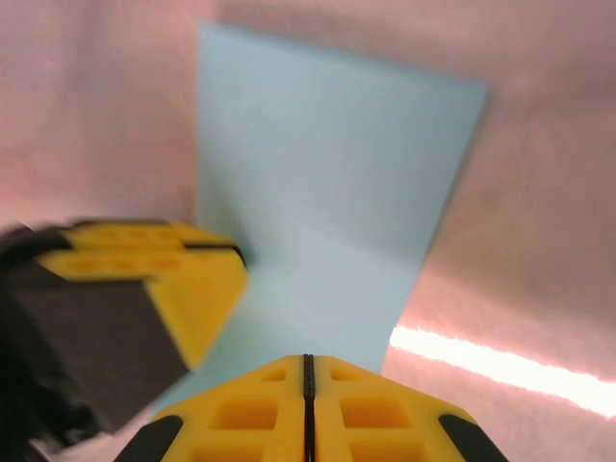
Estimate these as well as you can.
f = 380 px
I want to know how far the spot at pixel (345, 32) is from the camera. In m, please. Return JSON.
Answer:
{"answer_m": 0.107}
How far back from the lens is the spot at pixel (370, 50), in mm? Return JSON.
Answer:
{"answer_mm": 104}
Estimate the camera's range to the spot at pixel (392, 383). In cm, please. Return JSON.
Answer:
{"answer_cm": 7.3}
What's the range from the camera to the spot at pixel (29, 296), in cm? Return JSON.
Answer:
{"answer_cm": 10.1}
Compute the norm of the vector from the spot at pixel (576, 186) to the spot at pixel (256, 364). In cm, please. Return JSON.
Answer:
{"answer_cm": 13.8}
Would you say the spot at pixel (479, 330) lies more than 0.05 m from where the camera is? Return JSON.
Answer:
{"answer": true}
